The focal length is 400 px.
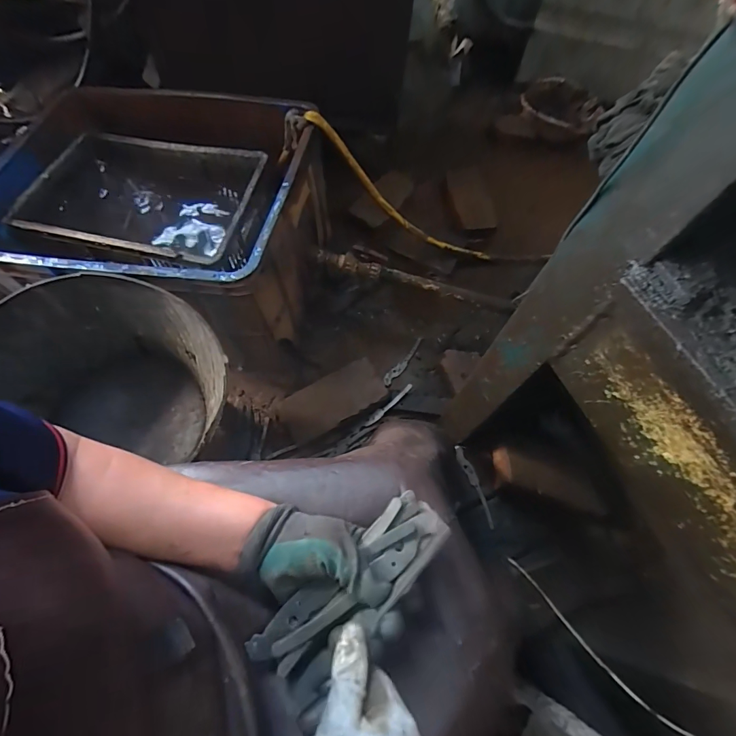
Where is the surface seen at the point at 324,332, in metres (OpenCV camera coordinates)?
(-0.117, -0.096, 1.081)

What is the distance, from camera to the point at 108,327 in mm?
738

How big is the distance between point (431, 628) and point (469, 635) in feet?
0.116

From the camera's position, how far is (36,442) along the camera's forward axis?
0.942 ft

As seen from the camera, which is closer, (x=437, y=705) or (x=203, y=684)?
(x=203, y=684)

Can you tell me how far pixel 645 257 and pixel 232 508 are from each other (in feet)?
1.388

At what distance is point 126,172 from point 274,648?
1190 millimetres

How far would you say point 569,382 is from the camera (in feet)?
1.589

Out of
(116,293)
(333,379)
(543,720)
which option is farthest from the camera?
(333,379)

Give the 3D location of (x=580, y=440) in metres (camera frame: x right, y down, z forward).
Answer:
(0.546, 0.185, 1.026)

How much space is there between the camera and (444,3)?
166.0 centimetres

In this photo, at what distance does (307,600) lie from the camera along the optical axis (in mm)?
345

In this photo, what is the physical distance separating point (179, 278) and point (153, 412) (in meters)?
0.348

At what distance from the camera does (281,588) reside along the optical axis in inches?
13.69

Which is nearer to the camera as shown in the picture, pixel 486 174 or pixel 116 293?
pixel 116 293

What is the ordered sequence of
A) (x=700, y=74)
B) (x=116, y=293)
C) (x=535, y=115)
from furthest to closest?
(x=535, y=115)
(x=116, y=293)
(x=700, y=74)

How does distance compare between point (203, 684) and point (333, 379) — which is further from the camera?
point (333, 379)

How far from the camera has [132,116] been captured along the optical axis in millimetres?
1082

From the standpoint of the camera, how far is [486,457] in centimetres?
87.6

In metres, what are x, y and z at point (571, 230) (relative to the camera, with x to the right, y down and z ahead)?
(0.206, -0.140, 0.403)

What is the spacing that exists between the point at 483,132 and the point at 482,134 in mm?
16

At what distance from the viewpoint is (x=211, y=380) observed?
0.711m

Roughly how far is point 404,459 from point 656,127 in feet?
1.201
